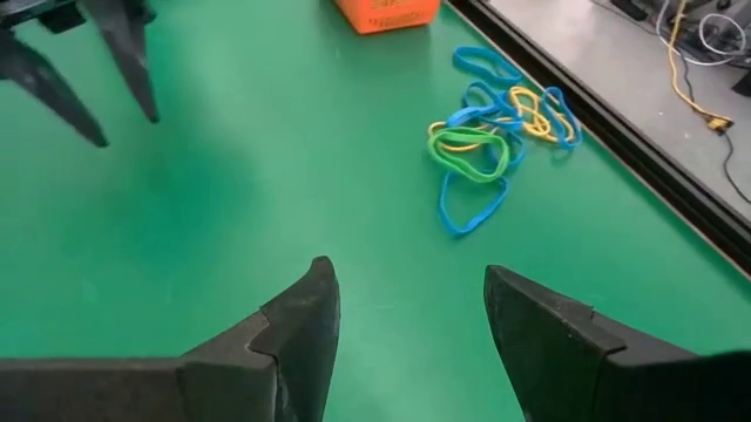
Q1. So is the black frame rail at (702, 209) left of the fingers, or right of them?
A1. right

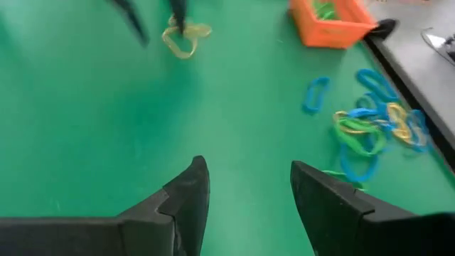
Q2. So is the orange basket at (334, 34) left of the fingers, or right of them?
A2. right

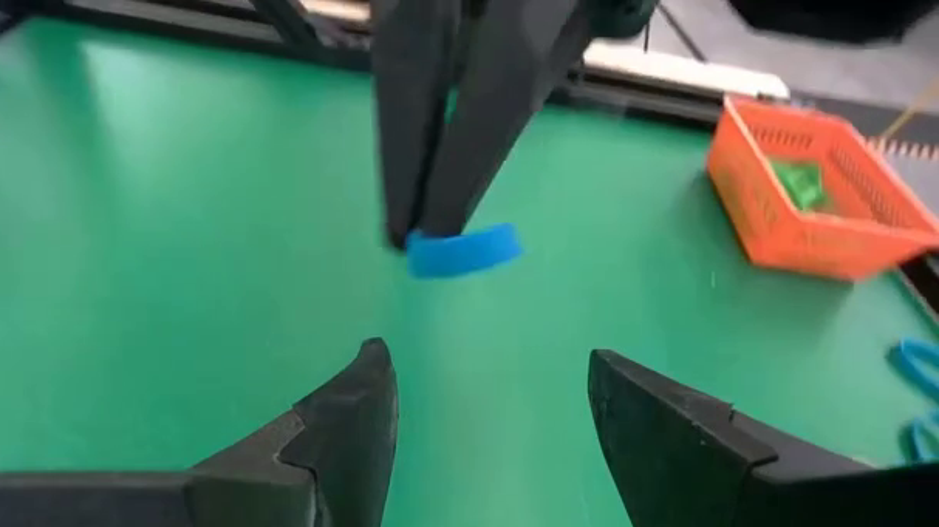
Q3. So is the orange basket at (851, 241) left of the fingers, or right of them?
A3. right

